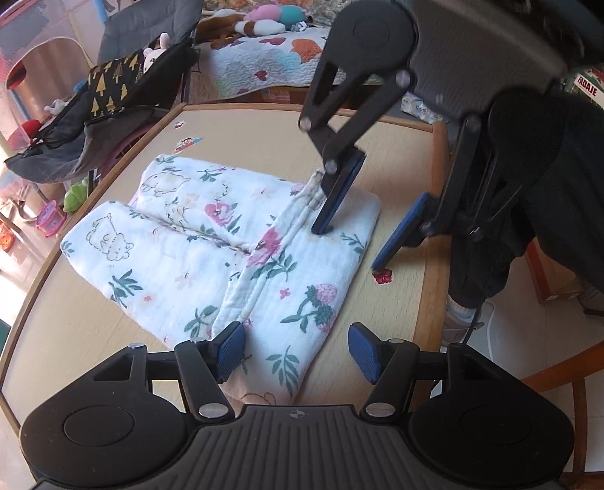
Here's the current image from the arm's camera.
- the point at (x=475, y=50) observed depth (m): 0.076
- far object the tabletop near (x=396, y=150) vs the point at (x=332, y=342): tabletop near (x=396, y=150)
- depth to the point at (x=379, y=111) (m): 0.115
